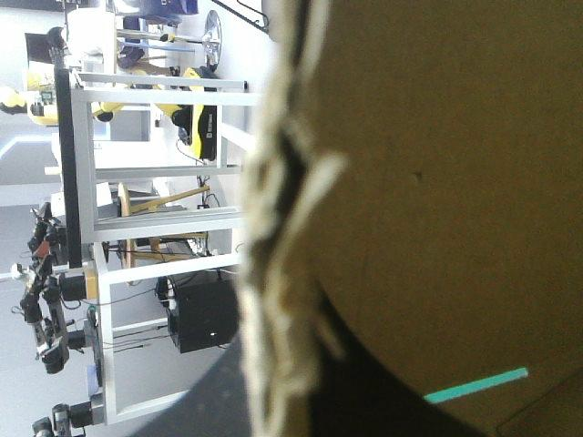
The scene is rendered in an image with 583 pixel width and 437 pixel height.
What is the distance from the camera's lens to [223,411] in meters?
0.064

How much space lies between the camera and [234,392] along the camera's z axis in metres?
0.069

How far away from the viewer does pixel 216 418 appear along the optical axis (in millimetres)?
62

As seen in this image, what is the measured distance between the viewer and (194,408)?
0.065 m

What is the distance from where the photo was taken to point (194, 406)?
66 millimetres

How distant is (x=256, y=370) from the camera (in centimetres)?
7.7

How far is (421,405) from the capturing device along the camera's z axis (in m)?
0.065
